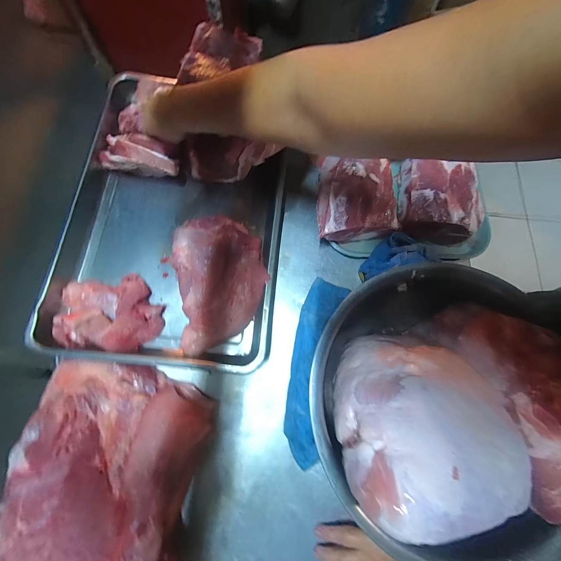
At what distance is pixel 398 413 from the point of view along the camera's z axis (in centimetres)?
28.0

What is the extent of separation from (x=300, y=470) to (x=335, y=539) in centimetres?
10.0

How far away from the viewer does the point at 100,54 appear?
1042mm

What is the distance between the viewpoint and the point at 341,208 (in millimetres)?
449

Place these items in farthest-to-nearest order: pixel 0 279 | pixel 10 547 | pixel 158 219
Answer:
pixel 0 279 → pixel 158 219 → pixel 10 547

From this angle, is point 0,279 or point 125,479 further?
point 0,279

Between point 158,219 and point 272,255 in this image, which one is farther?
point 158,219

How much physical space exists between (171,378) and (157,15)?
107.7 cm

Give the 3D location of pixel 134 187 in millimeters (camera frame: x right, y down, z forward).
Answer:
(-300, -192, 527)

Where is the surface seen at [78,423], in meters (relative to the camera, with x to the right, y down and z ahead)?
(-0.292, 0.206, 0.374)

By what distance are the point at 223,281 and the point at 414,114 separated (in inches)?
13.77

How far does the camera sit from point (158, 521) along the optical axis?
340 mm

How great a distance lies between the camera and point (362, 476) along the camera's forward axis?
26.2 centimetres

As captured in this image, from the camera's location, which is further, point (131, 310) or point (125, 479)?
point (131, 310)

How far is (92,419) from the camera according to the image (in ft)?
1.242

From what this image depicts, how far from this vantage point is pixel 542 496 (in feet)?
0.882

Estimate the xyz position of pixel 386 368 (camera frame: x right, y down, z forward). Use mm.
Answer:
(140, 115, 332)

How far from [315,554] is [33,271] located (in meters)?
1.499

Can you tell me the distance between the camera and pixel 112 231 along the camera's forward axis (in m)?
0.516

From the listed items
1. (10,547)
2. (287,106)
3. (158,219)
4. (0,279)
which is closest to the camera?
(287,106)

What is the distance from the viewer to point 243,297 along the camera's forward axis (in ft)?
1.471

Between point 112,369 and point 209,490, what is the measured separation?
0.808 ft

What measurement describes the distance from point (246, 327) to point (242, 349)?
40 millimetres
